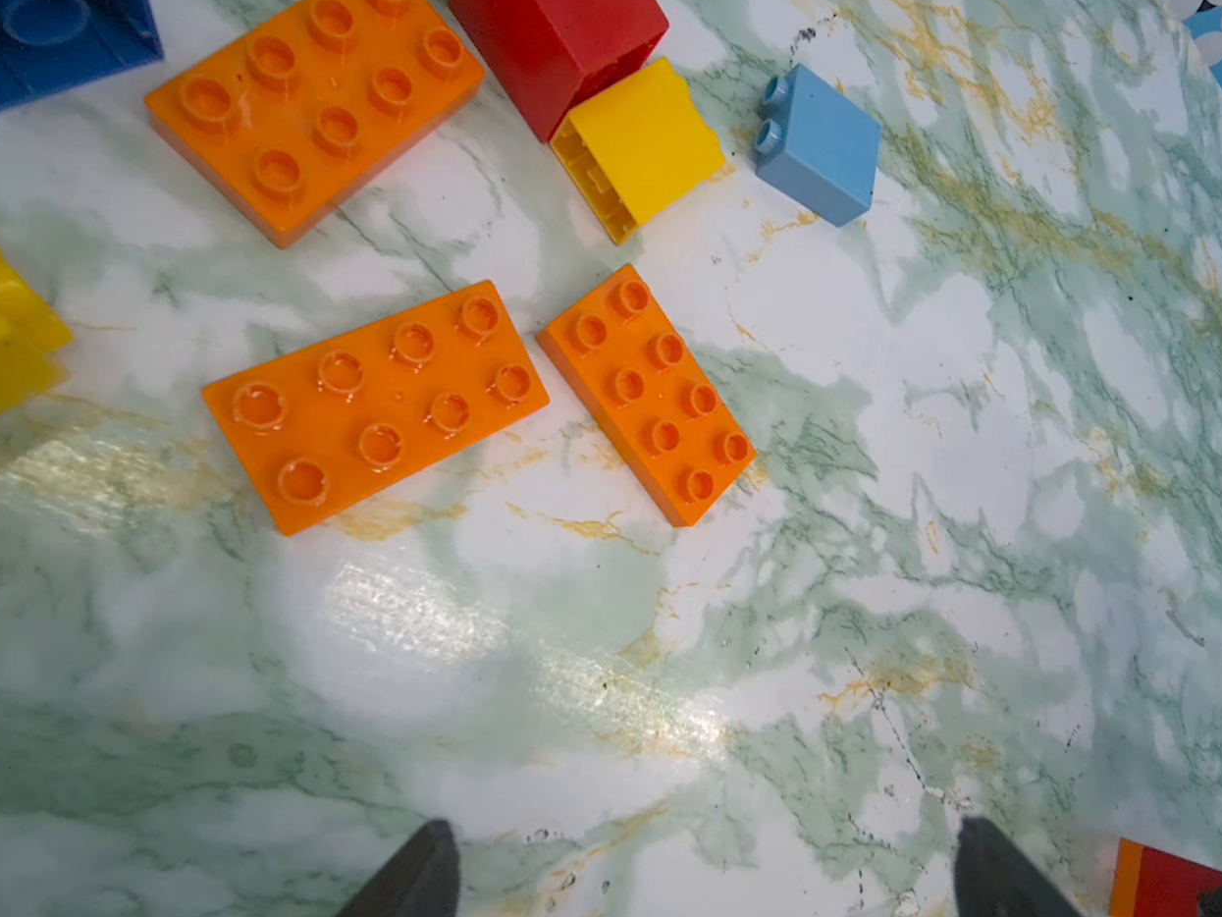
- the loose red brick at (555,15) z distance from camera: 15 cm
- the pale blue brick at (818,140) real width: 4 cm
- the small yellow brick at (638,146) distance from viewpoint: 18 cm
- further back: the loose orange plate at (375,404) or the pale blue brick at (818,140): the pale blue brick
